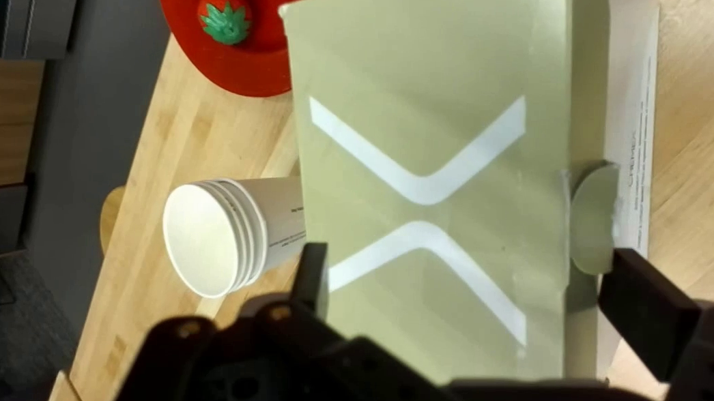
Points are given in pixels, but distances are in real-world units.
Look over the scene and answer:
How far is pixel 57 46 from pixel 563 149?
3.000 m

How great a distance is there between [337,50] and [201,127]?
0.355m

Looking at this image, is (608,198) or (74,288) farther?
(74,288)

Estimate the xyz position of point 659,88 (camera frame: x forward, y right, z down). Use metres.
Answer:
(0.258, 0.159, -0.059)

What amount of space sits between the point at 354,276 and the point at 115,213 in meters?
1.257

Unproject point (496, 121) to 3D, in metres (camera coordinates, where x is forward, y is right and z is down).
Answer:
(0.149, 0.042, -0.024)

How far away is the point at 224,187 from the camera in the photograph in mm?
337

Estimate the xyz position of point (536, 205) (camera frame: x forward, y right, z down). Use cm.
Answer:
(14.6, 5.3, 0.2)

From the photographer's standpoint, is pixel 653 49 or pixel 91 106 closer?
pixel 653 49

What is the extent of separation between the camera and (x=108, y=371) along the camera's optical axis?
0.762 metres

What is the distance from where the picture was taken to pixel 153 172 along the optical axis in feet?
1.889

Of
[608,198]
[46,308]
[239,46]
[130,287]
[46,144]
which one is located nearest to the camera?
[608,198]

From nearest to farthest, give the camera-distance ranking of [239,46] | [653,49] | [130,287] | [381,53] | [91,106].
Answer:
[381,53] → [653,49] → [239,46] → [130,287] → [91,106]

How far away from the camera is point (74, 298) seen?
120.64 inches

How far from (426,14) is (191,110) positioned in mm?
401

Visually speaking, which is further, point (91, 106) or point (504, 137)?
point (91, 106)

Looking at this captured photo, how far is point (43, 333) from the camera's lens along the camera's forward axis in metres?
3.495

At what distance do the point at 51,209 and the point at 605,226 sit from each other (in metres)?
3.444

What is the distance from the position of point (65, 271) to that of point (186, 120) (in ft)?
9.990

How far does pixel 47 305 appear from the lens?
3347 mm

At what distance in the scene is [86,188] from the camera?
8.881 feet

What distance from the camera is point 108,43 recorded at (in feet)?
7.678

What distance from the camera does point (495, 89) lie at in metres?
0.148
